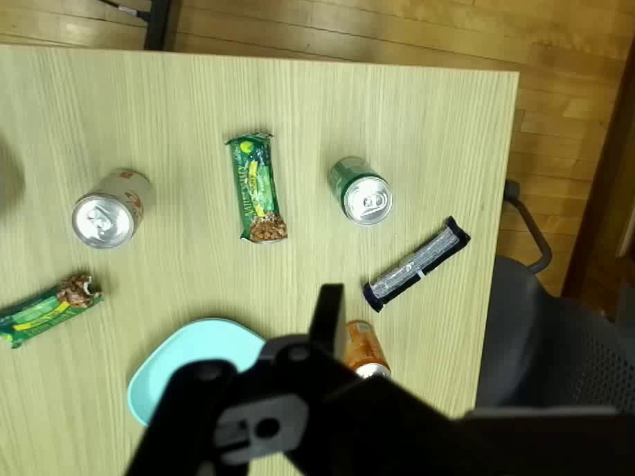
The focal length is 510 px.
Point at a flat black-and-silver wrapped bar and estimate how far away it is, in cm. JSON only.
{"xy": [417, 265], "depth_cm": 68.0}
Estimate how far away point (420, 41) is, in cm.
117.5
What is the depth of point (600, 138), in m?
1.366
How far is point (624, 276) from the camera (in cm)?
129.4
